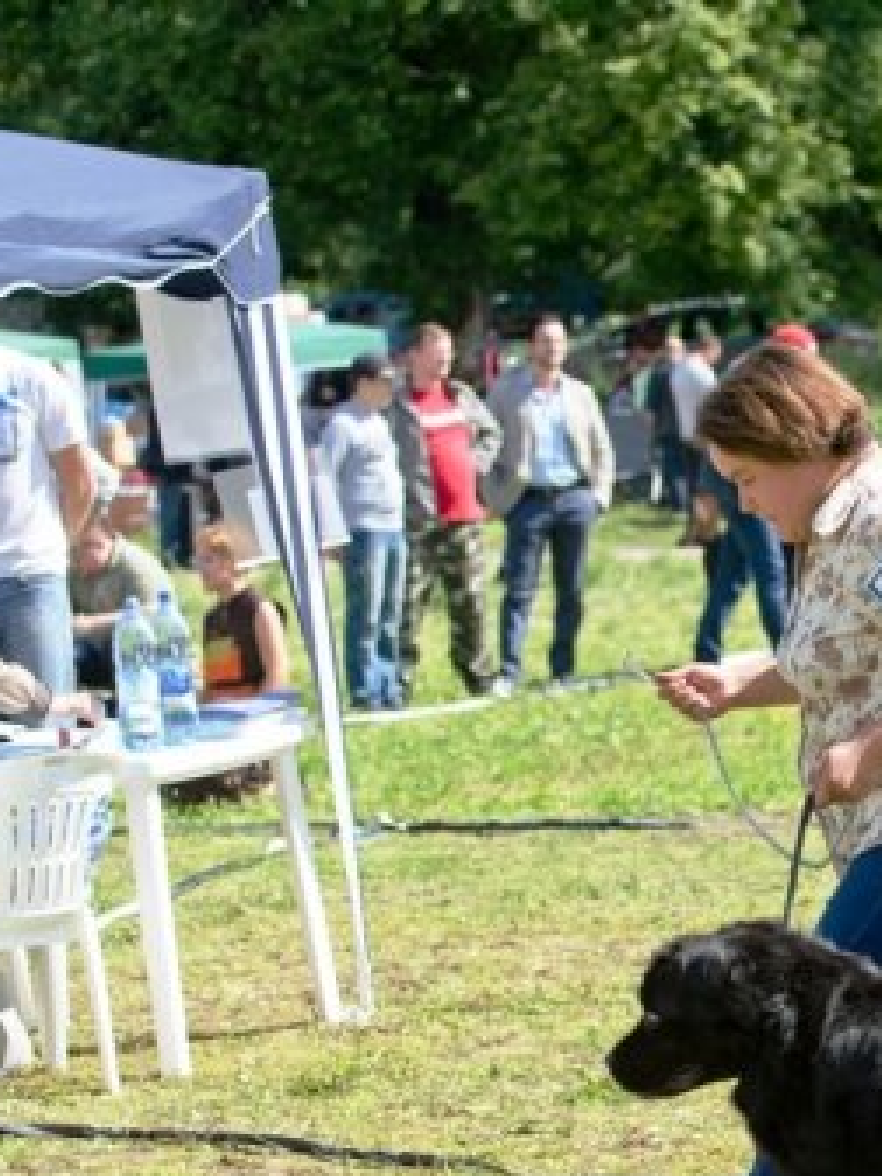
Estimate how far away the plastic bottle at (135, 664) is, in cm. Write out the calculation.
Edge pixels: (129, 597), (144, 749)
True span ≈ 39.2 cm
Span in pixels = √((144 − 129)² + (749 − 597)²) = 153 px
Focal length ≈ 3600 px
Depth = focal length × true span / span in pixels = 3600 × 39.2 / 153 = 922.4 cm
